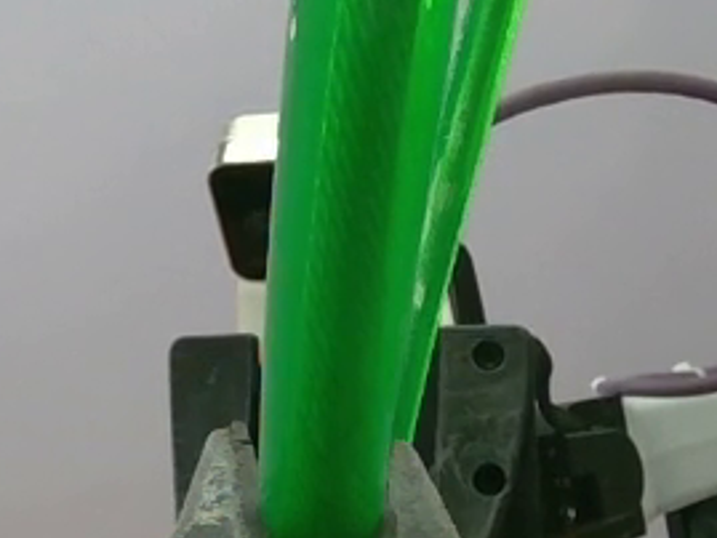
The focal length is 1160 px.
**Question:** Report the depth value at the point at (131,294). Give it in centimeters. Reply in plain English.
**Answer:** The camera sees the point at (131,294) at a depth of 86.7cm.

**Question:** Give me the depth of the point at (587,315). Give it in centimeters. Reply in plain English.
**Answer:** Looking through the camera, the point at (587,315) is about 81.1cm away.

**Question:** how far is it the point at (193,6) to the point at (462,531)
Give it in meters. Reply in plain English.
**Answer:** A straight line from the point at (193,6) to the point at (462,531) would be 0.659m long.

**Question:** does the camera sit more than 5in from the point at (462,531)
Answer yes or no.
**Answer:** yes

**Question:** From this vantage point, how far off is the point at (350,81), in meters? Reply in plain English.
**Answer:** The camera is separated from the point at (350,81) by 0.092m.

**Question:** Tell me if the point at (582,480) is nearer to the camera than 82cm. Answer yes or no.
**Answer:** yes

